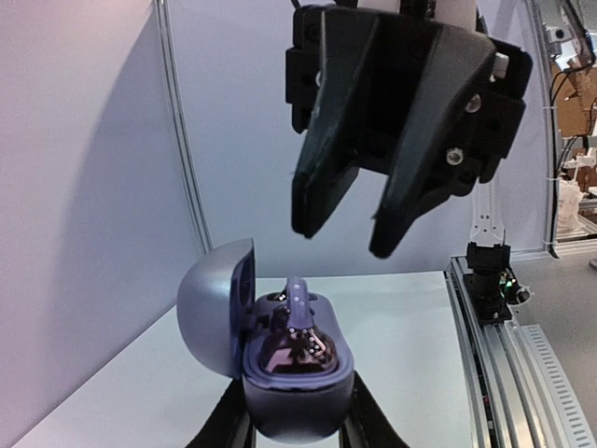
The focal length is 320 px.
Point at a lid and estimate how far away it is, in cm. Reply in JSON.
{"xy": [216, 291], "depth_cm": 7.3}
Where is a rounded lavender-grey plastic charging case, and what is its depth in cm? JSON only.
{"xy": [301, 408], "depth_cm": 6.1}
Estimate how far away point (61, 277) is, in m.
0.510
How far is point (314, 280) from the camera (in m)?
0.845
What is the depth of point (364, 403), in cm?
7.2
